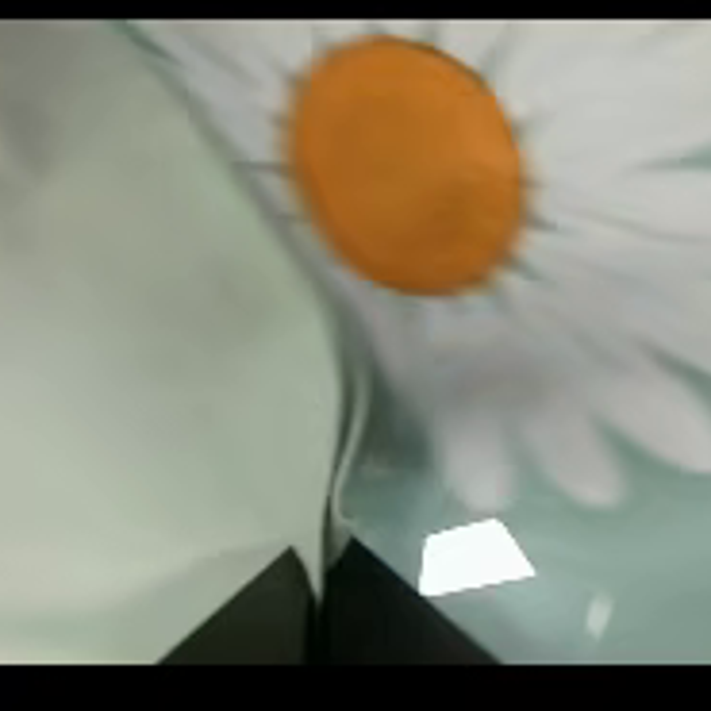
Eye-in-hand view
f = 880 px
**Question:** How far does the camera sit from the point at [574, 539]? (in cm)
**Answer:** Approx. 18.1 cm.

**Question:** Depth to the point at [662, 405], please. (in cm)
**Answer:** Approx. 15.6 cm.

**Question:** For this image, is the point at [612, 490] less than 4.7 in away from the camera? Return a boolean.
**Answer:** False

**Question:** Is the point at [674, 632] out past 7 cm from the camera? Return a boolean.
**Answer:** True

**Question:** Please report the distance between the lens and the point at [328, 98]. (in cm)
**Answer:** Approx. 14.9 cm.

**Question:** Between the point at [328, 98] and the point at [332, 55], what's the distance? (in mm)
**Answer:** Approx. 7 mm.

